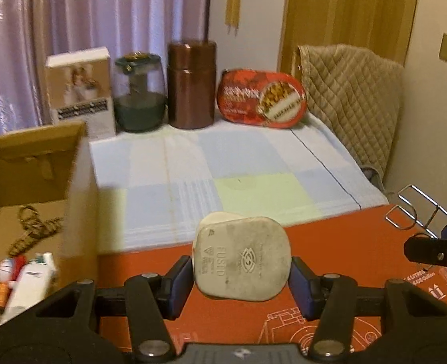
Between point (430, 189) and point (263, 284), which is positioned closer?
point (263, 284)

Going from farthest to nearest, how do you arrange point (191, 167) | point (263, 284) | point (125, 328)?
point (191, 167) > point (125, 328) > point (263, 284)

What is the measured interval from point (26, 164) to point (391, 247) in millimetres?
564

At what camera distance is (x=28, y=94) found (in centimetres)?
129.1

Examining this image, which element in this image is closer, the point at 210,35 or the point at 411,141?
the point at 411,141

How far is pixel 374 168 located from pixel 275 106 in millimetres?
443

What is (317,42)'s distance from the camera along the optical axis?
0.733 meters

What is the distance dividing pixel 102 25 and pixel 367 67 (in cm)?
120.0

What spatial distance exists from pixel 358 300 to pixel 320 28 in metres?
0.808

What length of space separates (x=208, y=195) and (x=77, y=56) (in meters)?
0.395

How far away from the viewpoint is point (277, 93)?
2.160ft

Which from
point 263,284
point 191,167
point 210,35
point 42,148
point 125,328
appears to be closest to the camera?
point 263,284

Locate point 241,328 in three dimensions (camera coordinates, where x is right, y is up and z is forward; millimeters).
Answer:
(17, -154, 287)

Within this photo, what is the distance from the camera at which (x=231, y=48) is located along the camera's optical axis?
3.516ft

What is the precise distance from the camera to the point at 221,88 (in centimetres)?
67.5

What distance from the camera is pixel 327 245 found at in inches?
15.38

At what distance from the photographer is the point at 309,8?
67.4 cm

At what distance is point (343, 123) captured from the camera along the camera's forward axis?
0.825 metres

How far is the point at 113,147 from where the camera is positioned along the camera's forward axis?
1.914 ft

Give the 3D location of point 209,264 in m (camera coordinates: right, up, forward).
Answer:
(-0.007, -0.039, 0.137)

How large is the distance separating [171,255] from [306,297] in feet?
0.929

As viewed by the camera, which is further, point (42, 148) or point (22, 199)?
point (22, 199)

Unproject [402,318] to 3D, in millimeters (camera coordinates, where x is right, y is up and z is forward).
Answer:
(47, -36, 63)
